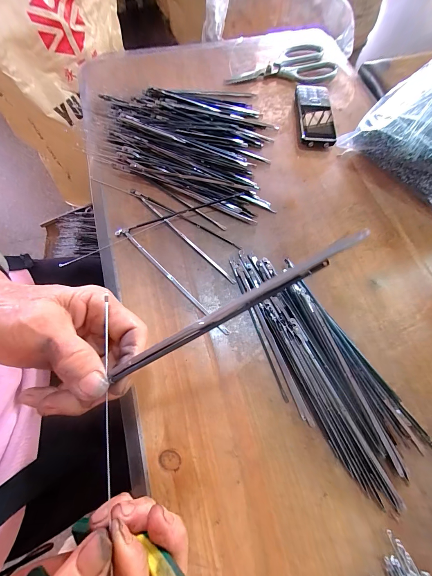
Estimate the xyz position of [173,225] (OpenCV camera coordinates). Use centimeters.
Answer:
(-5.5, -8.2, 31.8)

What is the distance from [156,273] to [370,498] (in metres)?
0.31

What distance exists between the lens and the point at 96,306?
0.572ft

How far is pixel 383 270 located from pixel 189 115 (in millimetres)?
348

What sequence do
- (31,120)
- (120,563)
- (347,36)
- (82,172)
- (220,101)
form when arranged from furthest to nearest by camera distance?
1. (82,172)
2. (31,120)
3. (347,36)
4. (220,101)
5. (120,563)

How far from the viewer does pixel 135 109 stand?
36.9cm

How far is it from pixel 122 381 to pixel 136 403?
0.352ft

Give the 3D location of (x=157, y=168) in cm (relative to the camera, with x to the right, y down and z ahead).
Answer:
(-8.0, -16.4, 33.5)

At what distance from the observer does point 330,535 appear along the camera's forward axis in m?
0.21

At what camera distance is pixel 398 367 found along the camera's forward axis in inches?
10.51

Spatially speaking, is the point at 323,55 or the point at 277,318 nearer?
the point at 277,318

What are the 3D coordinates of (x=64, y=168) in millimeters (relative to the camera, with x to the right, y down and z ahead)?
(-510, -404, 827)

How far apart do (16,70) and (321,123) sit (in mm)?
638

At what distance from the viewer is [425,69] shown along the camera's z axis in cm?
37.4

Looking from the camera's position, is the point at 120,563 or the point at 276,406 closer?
the point at 120,563

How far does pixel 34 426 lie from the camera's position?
0.877 ft

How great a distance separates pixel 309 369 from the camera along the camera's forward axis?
253mm

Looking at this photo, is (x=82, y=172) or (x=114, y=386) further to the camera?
(x=82, y=172)

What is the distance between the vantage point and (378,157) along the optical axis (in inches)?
14.23

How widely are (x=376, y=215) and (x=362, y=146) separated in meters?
0.11

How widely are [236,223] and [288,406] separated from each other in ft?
0.73

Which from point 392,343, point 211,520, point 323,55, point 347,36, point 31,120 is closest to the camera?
point 211,520

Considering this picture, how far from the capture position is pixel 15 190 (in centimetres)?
103.8
